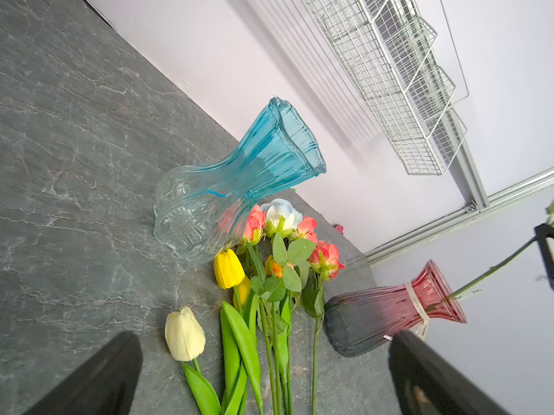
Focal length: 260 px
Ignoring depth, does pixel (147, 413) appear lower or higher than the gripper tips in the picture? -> lower
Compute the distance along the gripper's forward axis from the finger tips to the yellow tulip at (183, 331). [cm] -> ~10.3 cm
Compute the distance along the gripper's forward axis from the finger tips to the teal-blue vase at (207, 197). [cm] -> ~17.9 cm
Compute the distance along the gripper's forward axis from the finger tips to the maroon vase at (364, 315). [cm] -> ~26.8 cm
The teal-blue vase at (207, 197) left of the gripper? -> yes
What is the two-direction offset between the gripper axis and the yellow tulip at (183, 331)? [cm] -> left by 7.2 cm, down by 12.9 cm
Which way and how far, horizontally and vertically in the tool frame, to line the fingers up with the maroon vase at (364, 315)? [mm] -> right by 188 mm, down by 304 mm
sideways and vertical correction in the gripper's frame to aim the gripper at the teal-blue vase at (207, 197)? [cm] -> left by 5.5 cm, down by 3.5 cm
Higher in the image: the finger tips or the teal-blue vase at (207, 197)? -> the teal-blue vase at (207, 197)
